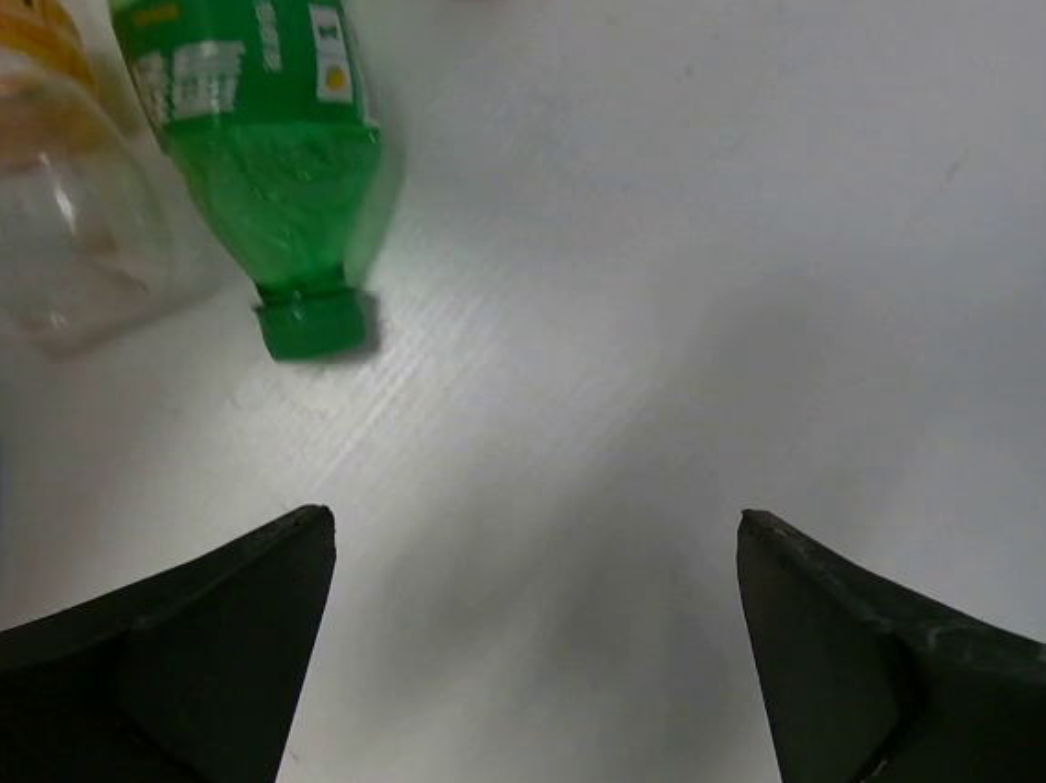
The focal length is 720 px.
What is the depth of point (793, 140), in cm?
23.9
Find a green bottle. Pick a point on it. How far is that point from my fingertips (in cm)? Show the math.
Where the fingertips would meet: pixel (531, 525), depth ≈ 14.9 cm
Green bottle: pixel (250, 83), depth ≈ 17.7 cm
Forward = object depth - fingertip depth = 17.7 - 14.9 = 2.8 cm
Right of the fingertips ≈ -7.0 cm
Down from the fingertips ≈ -10.6 cm
Distance = √(forward² + right² + down²) = √(2.8² + (-7.0)² + (-10.6)²) = 13.0 cm
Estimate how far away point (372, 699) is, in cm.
24.2
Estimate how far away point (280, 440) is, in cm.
23.4
